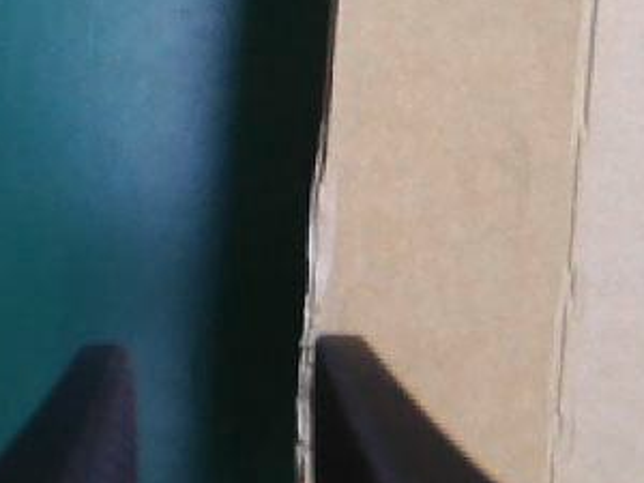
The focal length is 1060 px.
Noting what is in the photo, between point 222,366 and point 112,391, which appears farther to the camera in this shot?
point 222,366

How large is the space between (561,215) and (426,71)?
0.228 feet

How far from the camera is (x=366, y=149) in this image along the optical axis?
19.2cm

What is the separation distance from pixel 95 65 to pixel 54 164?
24mm

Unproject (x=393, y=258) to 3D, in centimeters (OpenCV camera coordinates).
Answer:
(1.3, 0.3, 20.4)

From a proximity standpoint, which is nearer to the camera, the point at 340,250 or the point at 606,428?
the point at 340,250

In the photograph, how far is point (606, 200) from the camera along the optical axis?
266mm

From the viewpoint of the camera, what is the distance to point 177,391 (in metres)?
0.24

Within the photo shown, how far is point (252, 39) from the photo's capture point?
0.789 feet

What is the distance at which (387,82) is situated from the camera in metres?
0.20

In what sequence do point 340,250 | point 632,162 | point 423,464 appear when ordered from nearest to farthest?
1. point 423,464
2. point 340,250
3. point 632,162

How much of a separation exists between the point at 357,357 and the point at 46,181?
0.450 feet

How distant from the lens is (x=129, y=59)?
0.767 feet

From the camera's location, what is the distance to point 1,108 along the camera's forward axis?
22.7 centimetres

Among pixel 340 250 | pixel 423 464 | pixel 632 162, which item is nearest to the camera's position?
pixel 423 464

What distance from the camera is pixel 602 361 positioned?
0.27m

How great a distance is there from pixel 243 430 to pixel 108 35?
9.5cm

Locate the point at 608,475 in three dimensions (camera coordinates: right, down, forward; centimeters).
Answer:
(6.8, 5.6, 27.2)

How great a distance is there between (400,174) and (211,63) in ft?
0.20

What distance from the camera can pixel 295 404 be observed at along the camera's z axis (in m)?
0.25

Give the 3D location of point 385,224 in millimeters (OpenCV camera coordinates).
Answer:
(12, -3, 200)

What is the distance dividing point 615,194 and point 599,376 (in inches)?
1.74

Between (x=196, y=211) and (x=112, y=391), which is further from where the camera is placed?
(x=196, y=211)
